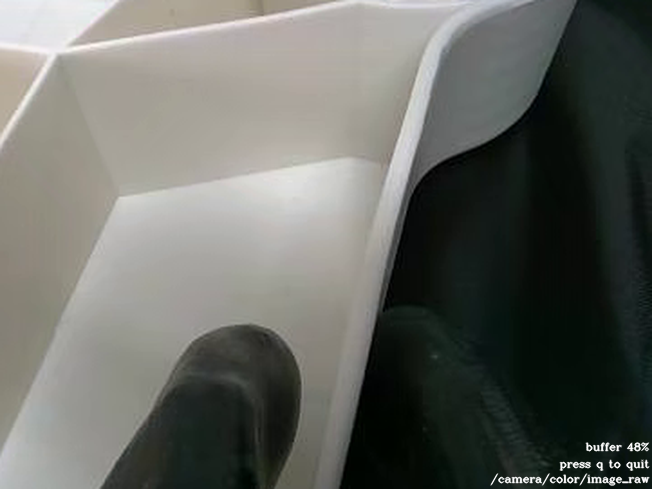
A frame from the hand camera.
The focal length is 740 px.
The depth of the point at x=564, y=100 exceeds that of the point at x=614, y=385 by 35 mm.
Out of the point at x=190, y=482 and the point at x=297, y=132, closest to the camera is the point at x=190, y=482.
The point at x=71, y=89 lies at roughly 136 mm from the camera.
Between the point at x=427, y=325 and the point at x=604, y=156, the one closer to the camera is the point at x=427, y=325.
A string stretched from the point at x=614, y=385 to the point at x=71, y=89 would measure 107 mm.
